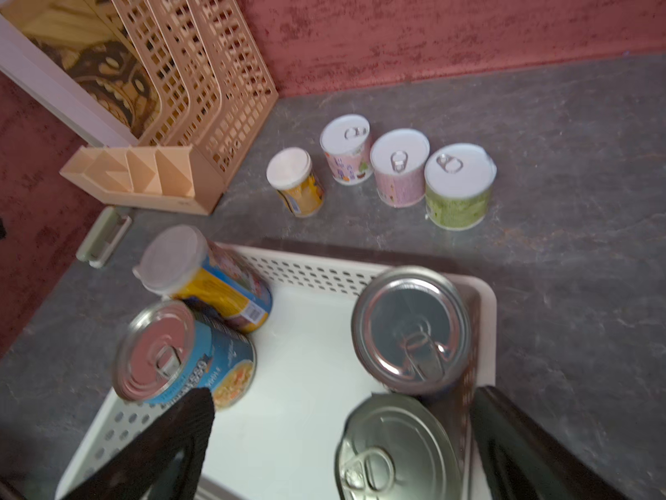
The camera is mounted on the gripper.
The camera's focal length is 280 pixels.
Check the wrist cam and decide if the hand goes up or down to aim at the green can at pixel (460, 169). up
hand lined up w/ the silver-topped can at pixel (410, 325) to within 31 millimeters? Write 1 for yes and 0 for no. 0
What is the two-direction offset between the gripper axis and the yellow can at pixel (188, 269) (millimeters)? left: 135 and down: 43
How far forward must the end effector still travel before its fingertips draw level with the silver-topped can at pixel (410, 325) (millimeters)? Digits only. 97
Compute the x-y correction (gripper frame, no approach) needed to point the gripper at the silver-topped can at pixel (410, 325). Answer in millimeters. right: 52 and down: 53
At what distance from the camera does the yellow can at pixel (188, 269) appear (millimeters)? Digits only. 251
